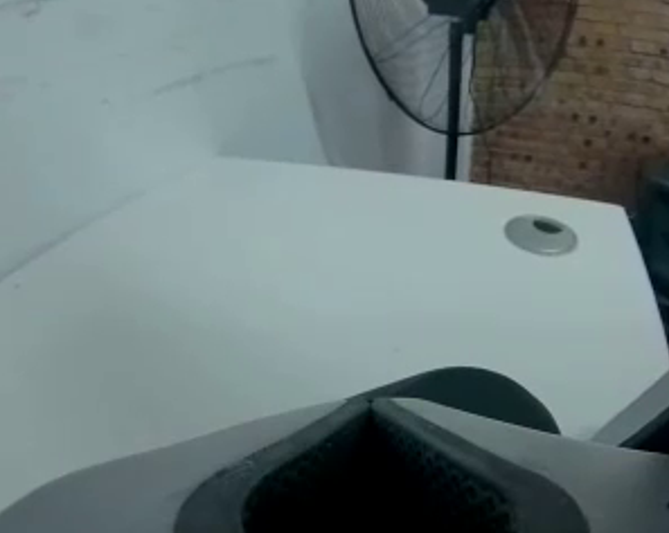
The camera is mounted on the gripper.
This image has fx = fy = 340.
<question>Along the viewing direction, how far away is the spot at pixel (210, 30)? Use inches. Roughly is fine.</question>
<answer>Around 18 inches.</answer>
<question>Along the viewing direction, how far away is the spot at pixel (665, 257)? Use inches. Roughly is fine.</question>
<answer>Around 22 inches.</answer>
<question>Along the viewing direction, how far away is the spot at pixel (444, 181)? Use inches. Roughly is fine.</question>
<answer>Around 15 inches.</answer>
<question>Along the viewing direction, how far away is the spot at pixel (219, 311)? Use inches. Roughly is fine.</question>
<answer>Around 10 inches.</answer>
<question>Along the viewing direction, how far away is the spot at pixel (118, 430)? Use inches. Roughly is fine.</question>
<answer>Around 7 inches.</answer>
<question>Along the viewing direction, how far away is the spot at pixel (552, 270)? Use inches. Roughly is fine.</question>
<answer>Around 9 inches.</answer>
